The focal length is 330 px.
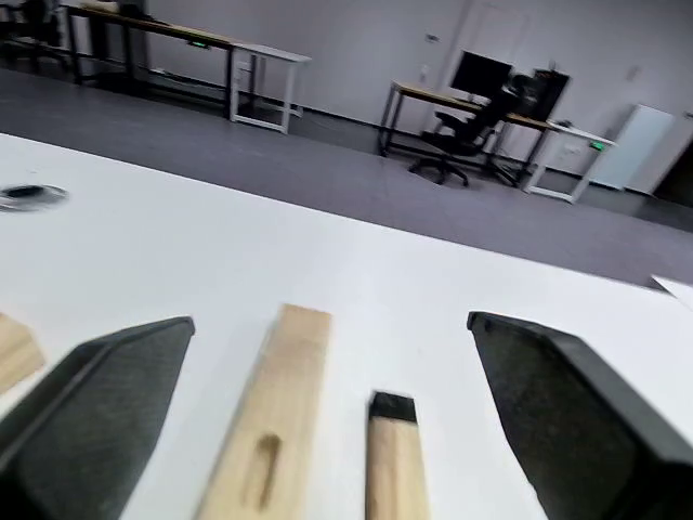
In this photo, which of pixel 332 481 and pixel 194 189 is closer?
pixel 332 481

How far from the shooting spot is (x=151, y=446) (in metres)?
0.075

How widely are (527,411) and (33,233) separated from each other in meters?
0.340

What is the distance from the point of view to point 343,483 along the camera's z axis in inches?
6.45

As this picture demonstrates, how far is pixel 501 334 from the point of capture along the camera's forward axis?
85mm

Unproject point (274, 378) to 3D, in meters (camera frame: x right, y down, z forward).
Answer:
(-0.036, 0.050, 0.170)

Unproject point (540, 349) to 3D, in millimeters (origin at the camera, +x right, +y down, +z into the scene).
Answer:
(41, 14, 69)

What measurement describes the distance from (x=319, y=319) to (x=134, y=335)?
0.149m

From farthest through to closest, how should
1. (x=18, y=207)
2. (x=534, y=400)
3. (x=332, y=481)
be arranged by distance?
(x=18, y=207)
(x=332, y=481)
(x=534, y=400)

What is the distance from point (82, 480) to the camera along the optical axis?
0.054 metres

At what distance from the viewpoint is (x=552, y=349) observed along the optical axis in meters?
0.066

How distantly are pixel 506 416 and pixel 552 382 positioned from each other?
20 mm

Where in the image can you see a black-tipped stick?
(391,478)

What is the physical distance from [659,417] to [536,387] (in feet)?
0.068

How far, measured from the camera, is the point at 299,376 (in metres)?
0.175

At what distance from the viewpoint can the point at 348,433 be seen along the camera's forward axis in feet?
0.604

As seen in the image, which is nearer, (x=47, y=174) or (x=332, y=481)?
(x=332, y=481)

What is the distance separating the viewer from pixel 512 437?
3.03 inches
